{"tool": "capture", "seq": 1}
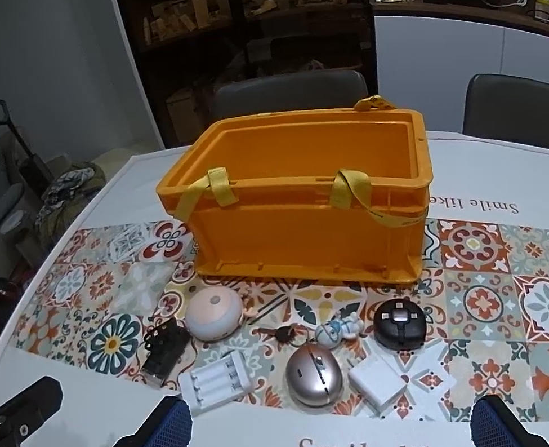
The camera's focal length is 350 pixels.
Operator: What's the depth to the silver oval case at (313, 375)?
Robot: That's 11 inches.
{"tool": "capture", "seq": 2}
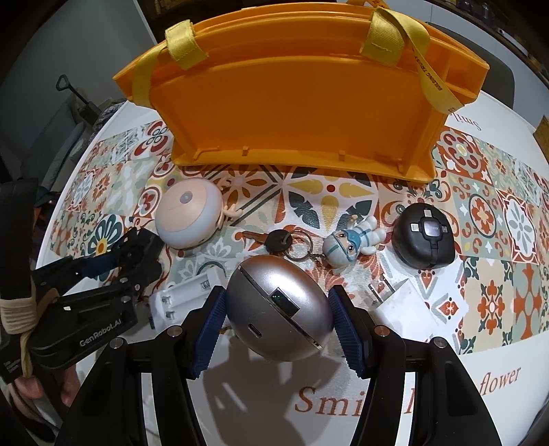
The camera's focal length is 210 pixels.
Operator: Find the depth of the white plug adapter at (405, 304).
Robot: 5 inches from the camera.
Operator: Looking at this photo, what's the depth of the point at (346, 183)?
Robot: Depth: 7 inches.
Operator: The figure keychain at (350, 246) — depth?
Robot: 5 inches or so.
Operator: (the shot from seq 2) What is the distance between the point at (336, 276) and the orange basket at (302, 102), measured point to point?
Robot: ~5 inches
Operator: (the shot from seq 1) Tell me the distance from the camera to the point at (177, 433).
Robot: The camera is 4 inches from the point at (177, 433).
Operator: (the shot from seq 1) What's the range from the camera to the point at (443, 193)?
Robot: About 20 inches.
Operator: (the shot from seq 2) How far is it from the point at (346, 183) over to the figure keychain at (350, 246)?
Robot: Roughly 3 inches.
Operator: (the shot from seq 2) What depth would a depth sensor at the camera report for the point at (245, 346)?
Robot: Looks like 6 inches.
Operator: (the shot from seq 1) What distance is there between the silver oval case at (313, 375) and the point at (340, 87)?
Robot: It comes to 25 inches.
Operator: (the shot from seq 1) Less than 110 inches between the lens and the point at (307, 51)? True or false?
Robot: True.
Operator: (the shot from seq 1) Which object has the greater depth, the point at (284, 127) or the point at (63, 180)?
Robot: The point at (63, 180) is further away.
